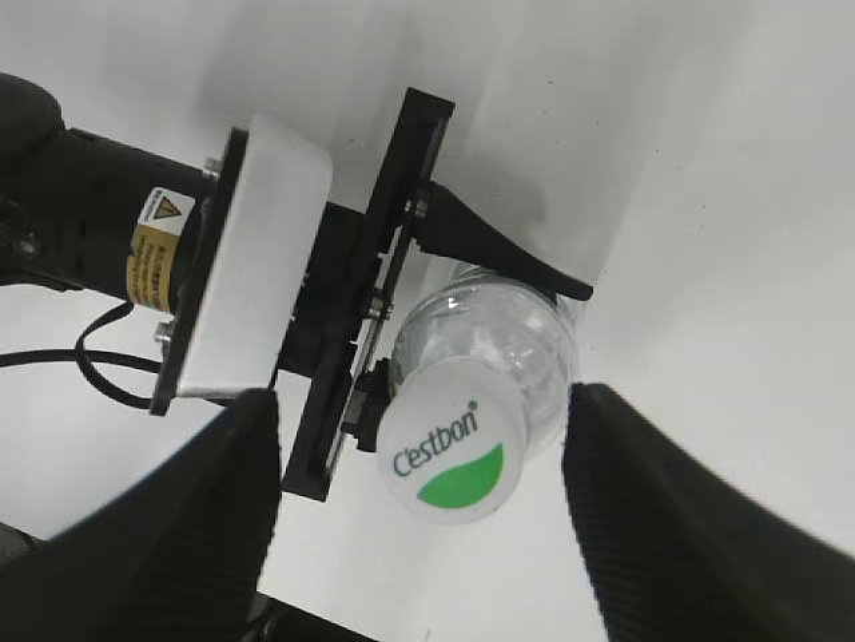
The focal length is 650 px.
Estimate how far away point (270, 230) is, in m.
0.165
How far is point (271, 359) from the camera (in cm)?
17.3
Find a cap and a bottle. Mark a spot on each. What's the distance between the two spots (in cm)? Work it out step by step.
Cap: pixel (452, 438), depth: about 13.7 cm
Bottle: pixel (482, 373), depth: about 14.5 cm
Offset in the image plane: about 1.4 cm
Depth offset = 14.5 - 13.7 = 0.8 cm
Straight-line distance = sqrt(offset in the image plane^2 + depth offset^2) = sqrt(1.4^2 + 0.8^2) = 1.6 cm
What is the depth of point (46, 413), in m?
0.383
